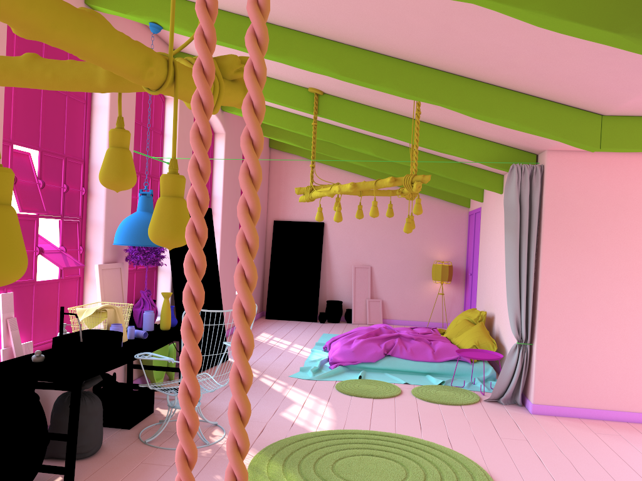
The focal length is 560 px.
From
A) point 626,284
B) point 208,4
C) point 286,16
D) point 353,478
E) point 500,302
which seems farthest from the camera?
point 500,302

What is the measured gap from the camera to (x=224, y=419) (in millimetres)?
5503

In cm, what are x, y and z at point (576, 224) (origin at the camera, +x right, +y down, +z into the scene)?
(280, -25, 610)

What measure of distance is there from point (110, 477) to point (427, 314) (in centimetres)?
905

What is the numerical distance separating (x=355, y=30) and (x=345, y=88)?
6.30 ft

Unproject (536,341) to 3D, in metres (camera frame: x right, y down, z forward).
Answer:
(2.39, 1.05, 6.17)

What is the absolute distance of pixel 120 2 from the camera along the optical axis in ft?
16.3

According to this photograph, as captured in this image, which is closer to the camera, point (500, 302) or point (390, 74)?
point (390, 74)

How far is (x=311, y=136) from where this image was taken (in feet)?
28.9

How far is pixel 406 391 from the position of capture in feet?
22.6

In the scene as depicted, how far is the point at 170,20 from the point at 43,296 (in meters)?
4.38

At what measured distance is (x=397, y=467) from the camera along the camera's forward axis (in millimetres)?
4398

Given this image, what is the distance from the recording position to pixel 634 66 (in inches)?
135

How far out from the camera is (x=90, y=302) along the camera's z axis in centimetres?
558

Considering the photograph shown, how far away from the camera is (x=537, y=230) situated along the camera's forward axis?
6.30 meters

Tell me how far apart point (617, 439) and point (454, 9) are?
4.46 m

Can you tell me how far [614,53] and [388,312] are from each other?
30.8 ft

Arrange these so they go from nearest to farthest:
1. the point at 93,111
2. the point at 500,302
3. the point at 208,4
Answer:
the point at 208,4
the point at 93,111
the point at 500,302

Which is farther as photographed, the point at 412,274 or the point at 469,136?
the point at 412,274

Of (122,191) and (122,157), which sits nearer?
(122,157)

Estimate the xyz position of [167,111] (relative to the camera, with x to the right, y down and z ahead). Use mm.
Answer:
(-2025, -1780, 7316)

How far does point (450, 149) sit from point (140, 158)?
3.72 metres

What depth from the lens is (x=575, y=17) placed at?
2549mm
